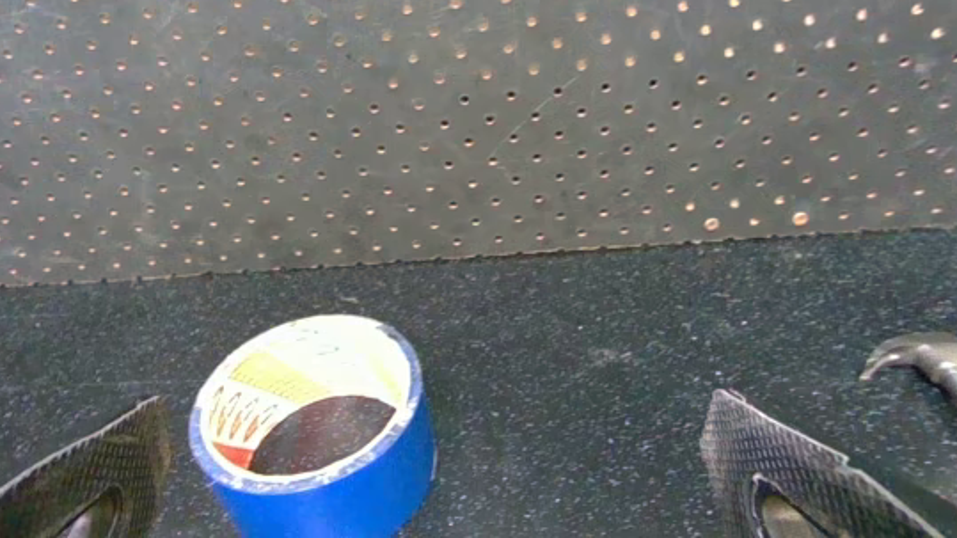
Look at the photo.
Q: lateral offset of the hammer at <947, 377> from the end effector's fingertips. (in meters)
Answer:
right by 0.215 m
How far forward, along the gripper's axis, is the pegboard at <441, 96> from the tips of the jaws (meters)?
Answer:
0.244 m
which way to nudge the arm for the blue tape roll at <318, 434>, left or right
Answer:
left
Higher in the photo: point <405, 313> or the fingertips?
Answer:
point <405, 313>
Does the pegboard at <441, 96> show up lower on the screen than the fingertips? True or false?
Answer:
false
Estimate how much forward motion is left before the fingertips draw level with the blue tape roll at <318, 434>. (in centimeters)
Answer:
11.8 cm
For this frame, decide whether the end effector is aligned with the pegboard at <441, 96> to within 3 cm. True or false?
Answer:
true
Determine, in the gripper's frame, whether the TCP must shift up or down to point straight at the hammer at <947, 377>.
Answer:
down
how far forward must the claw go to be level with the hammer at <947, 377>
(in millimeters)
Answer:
117 mm
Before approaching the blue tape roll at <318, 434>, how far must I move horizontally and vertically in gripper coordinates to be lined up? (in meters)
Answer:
left by 0.058 m, down by 0.141 m
